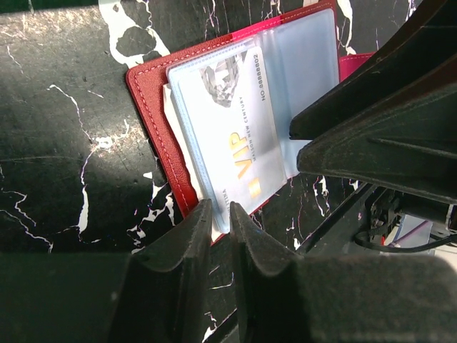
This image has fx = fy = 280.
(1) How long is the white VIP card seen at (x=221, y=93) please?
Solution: 9.3 cm
